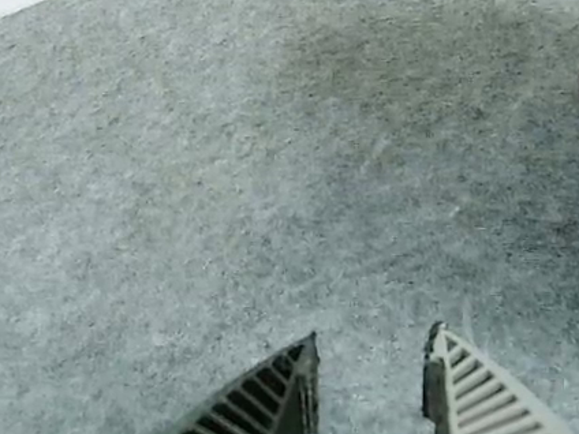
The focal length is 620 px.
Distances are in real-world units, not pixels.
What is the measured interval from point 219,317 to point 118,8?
23.6 centimetres

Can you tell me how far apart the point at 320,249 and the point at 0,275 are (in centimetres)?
14.7

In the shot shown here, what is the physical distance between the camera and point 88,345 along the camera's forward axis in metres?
0.24

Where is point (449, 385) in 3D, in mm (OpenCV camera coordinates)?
(28, 30, 105)

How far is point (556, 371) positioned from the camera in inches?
6.52

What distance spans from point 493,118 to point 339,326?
0.10m

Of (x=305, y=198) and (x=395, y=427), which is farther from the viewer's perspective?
(x=305, y=198)

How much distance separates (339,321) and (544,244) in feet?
0.23

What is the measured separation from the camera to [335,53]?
0.935 feet

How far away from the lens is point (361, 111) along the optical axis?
10.11 inches

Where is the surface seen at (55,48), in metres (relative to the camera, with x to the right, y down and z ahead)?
(-0.134, -0.096, 0.378)

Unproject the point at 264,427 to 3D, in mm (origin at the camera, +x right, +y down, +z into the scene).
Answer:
(-4, 36, 104)

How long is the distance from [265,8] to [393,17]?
75 millimetres

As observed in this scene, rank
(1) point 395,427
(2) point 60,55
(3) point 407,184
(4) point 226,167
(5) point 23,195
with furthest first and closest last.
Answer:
(2) point 60,55, (5) point 23,195, (4) point 226,167, (3) point 407,184, (1) point 395,427

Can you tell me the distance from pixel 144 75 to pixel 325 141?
124 mm

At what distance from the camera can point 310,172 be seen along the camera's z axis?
247 mm

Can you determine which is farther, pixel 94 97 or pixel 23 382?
pixel 94 97

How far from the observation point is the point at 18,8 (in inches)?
16.74

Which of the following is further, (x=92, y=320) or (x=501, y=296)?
(x=92, y=320)

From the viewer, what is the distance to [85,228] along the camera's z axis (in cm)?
27.7

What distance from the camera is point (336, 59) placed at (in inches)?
11.13

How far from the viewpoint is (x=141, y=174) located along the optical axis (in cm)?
28.5

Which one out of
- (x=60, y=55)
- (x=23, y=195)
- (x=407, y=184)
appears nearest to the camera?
(x=407, y=184)
